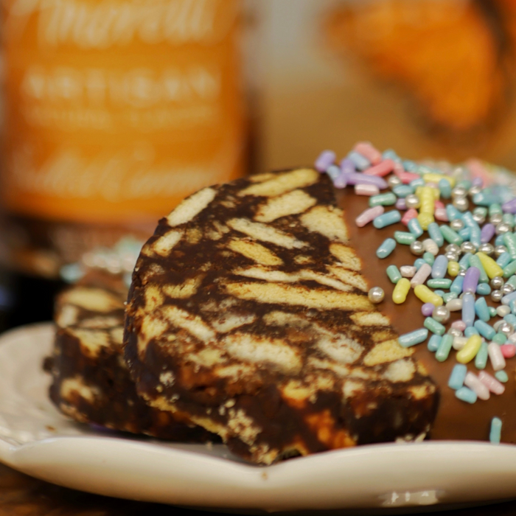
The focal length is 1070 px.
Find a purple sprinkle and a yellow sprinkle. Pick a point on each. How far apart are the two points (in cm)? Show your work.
Purple sprinkle: pixel (365, 180), depth ≈ 26.0 cm
Yellow sprinkle: pixel (427, 295), depth ≈ 23.6 cm
Gap across the image ≈ 2.9 cm
Depth gap = 26.0 − 23.6 = 2.4 cm
Straight-line distance = √(gap across the image² + depth gap²) = √(2.9² + 2.4²) = 3.8 cm
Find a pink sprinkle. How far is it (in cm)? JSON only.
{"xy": [380, 168], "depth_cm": 26.6}
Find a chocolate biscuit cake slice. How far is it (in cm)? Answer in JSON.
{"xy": [270, 323], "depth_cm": 22.7}
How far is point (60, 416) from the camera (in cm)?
26.7
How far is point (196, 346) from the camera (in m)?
0.222
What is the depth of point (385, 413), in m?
0.217
